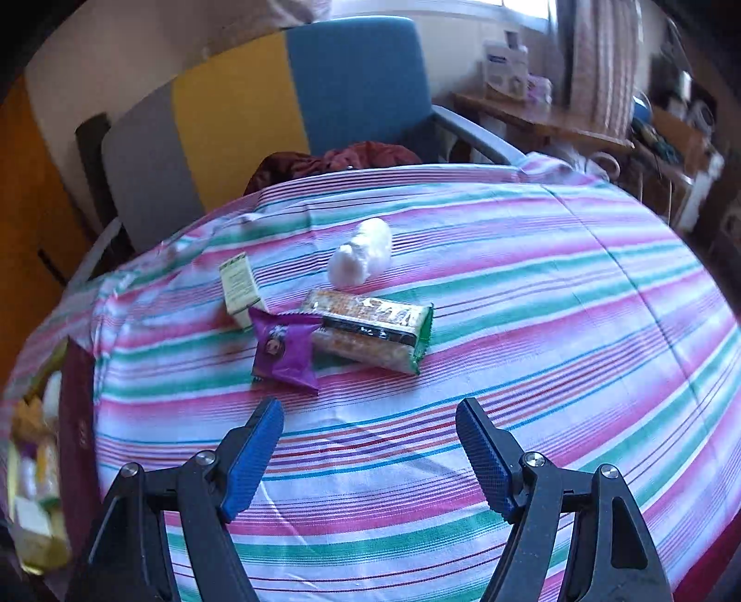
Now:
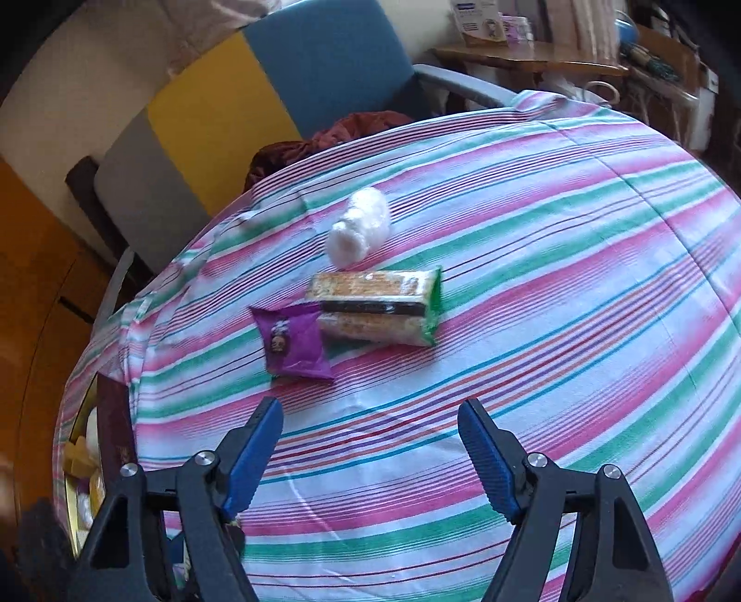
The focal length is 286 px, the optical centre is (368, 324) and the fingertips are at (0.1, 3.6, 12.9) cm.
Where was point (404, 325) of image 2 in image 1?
[392, 351]
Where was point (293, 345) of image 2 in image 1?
[286, 351]
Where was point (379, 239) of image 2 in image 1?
[379, 268]
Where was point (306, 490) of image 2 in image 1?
[276, 492]
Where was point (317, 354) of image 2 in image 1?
[304, 364]
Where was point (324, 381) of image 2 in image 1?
[307, 391]
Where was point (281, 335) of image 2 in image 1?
[278, 339]
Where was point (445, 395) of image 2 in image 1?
[422, 420]
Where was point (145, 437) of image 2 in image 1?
[107, 414]
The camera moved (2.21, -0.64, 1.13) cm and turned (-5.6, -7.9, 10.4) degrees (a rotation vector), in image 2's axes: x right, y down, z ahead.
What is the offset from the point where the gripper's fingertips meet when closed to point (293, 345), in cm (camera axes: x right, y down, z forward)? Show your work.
In image 1: (286, 351)
Lens distortion: small
Corrected for the turn = (286, 351) rotated by (5.6, 7.9, -10.4) degrees = (331, 333)
Disparity in x = 331 − 293 = 38 px
Pixels from centre = 331 − 368 = -37 px
Depth = (focal length × move right − pixels from centre × move ahead) ÷ disparity = (286 × 2.21 − (-37) × 1.13) ÷ 38 = (632.06 − (-41.81)) ÷ 38 = 673.87 ÷ 38 = 17.7 cm
Right of the camera ≈ -4.8 cm
Down from the camera ≈ 1.3 cm
From the fingertips = (right, down, depth) − fingertips = (-4.8, 1.3, 17.7) − (0.1, 3.6, 12.9) = (-4.9, -2.3, 4.8) cm
If I closed now, would that point be between the fingertips? no
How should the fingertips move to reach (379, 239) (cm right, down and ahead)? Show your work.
In image 1: (379, 268)
Lens distortion: small
Corrected for the turn = (379, 268) rotated by (5.6, 7.9, -10.4) degrees = (406, 233)
Disparity in x = 406 − 379 = 27 px
Pixels from centre = 406 − 368 = 38 px
Depth = (focal length × move right − pixels from centre × move ahead) ÷ disparity = (286 × 2.21 − 38 × 1.13) ÷ 27 = (632.06 − 42.94) ÷ 27 = 589.12 ÷ 27 = 21.8 cm
Right of the camera ≈ 0.8 cm
Down from the camera ≈ -6.7 cm
From the fingertips = (right, down, depth) − fingertips = (0.8, -6.7, 21.8) − (0.1, 3.6, 12.9) = (0.7, -10.3, 8.9) cm
If I closed now, would that point be between the fingertips? no
